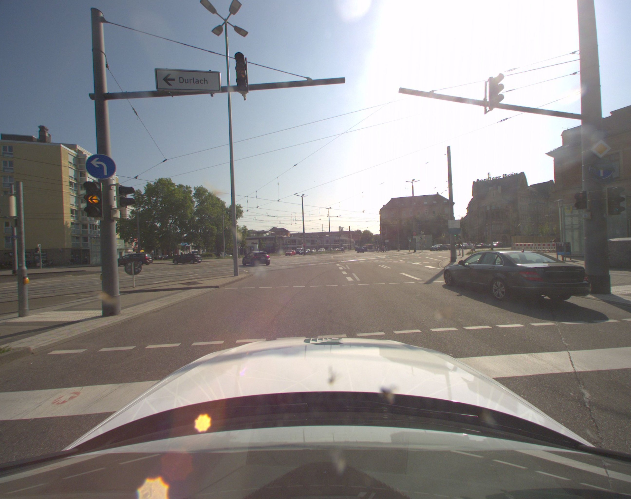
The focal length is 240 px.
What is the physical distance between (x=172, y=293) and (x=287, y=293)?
4179 millimetres

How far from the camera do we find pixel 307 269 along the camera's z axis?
56.8 ft

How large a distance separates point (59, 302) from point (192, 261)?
26.4 meters

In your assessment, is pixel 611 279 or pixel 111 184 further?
pixel 611 279

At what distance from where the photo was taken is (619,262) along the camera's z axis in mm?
11590

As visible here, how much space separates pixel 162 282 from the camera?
41.0 feet

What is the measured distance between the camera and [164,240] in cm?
6614

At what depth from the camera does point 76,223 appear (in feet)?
158

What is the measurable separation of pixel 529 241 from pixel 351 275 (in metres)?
35.4

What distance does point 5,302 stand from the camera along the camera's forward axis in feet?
27.1

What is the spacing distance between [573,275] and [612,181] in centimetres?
2824

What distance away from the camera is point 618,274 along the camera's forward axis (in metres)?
9.63

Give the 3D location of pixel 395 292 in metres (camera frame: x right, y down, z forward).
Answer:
(2.62, 1.51, 8.18)

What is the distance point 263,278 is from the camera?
12879mm

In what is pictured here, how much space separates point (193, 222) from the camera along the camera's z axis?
59481 mm

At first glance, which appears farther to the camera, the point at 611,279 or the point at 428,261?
the point at 428,261

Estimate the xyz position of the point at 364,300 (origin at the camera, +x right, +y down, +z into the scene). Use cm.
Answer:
(131, 151, 690)

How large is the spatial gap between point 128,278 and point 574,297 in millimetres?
21321

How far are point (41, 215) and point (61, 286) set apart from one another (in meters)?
50.0

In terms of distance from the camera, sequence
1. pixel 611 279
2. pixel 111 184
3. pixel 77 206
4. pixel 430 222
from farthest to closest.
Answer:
pixel 430 222 > pixel 77 206 > pixel 611 279 > pixel 111 184

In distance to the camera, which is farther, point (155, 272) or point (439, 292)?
point (155, 272)

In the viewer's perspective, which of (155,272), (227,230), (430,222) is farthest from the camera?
(430,222)

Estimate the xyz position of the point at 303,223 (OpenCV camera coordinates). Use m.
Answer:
(-3.83, -5.66, 54.55)
